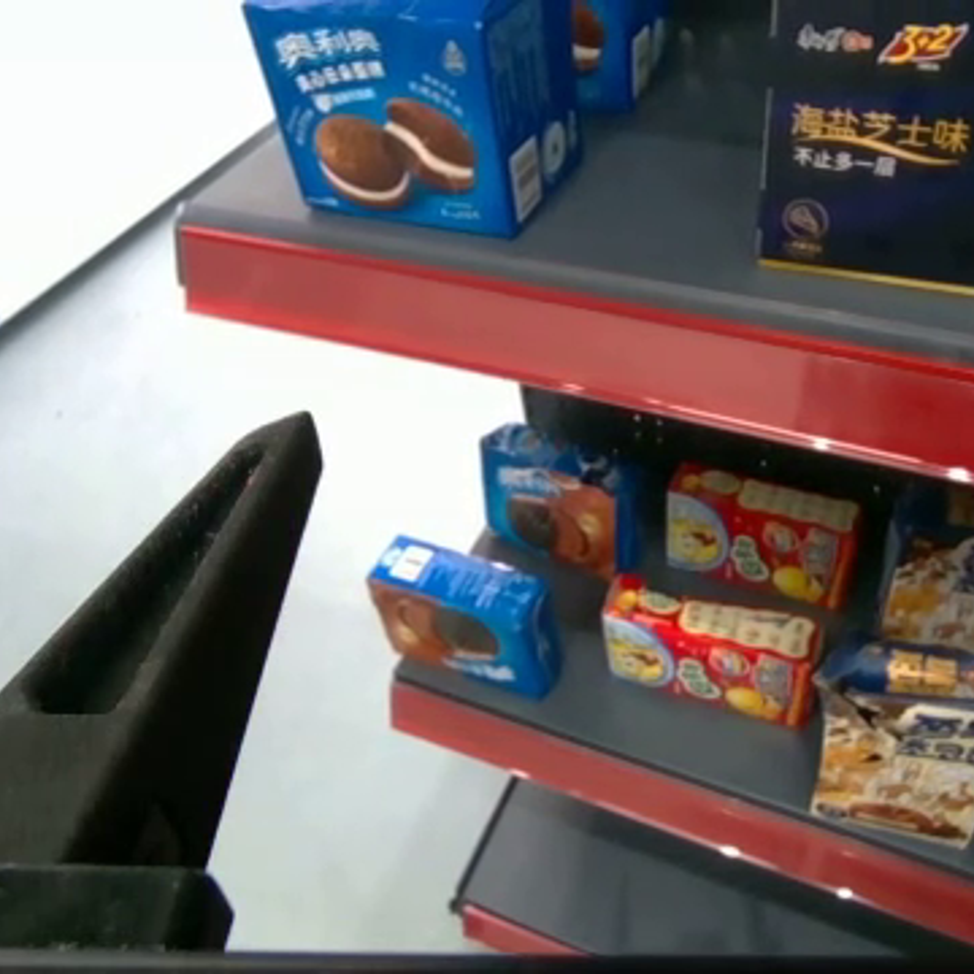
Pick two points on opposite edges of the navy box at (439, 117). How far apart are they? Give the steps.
Physical span ≈ 12.3 cm
Endpoints: (277, 117), (574, 117)
Apparent span = 574 − 277 = 297 px
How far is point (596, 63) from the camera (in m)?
0.419
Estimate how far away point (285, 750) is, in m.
1.153
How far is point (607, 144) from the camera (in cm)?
41.3
